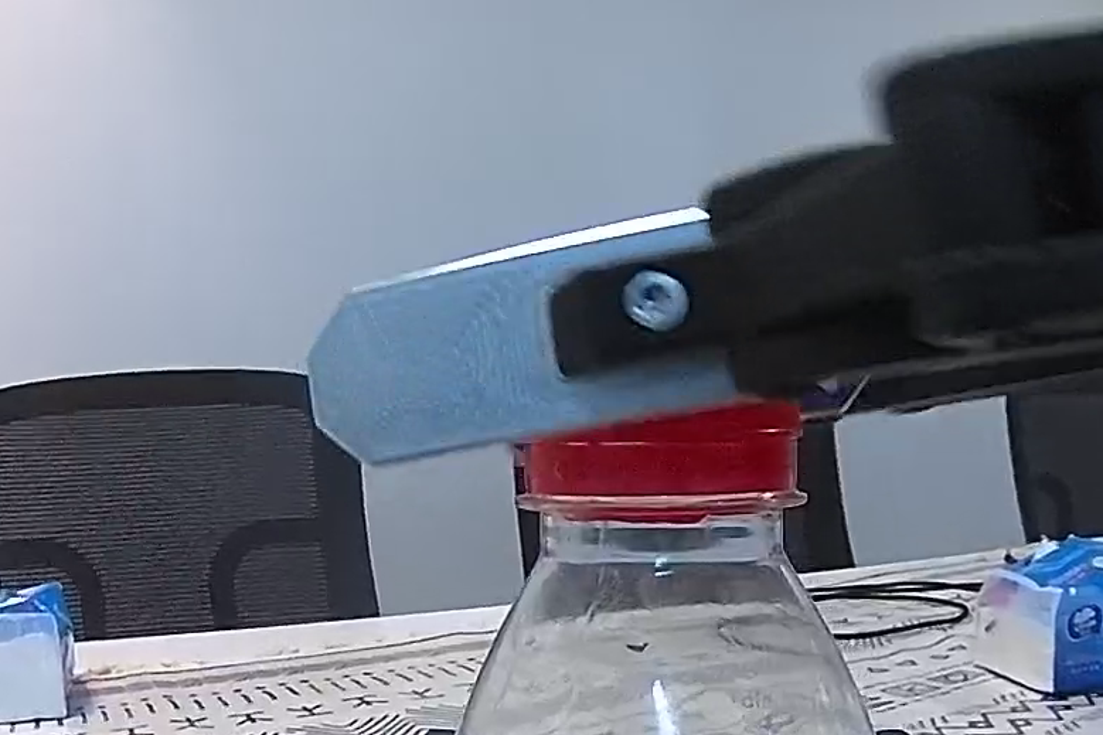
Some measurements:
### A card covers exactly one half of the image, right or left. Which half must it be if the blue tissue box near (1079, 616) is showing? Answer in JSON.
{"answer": "left"}

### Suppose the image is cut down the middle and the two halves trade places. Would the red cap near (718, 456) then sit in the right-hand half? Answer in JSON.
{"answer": "no"}

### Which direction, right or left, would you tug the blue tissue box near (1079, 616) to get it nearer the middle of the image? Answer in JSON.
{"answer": "left"}

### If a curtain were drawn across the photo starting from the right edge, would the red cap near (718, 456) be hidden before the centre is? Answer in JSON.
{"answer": "yes"}

